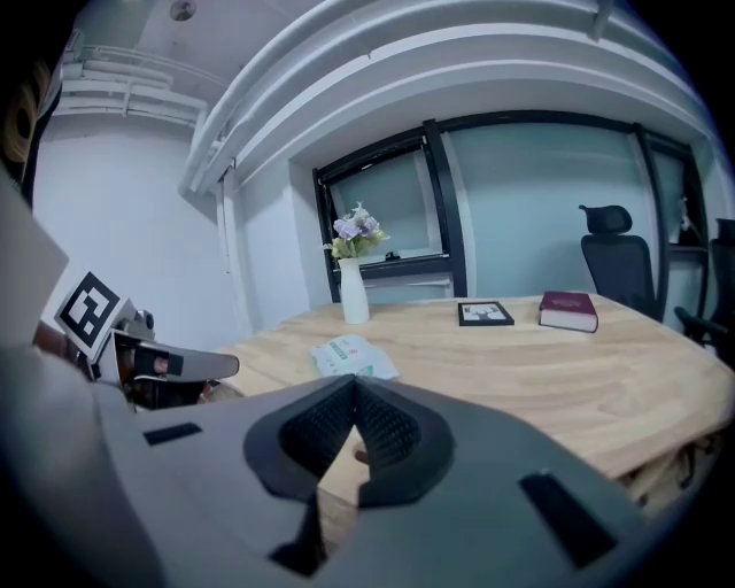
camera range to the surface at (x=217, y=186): 115.5 centimeters
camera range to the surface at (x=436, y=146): 79.4 centimeters
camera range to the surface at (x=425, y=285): 108.5 centimeters
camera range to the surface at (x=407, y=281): 113.6 centimeters
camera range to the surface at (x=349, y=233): 49.8 centimeters
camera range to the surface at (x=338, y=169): 111.9 centimeters
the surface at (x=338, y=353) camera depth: 32.0 centimeters
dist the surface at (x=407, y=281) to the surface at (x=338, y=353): 90.8 centimeters
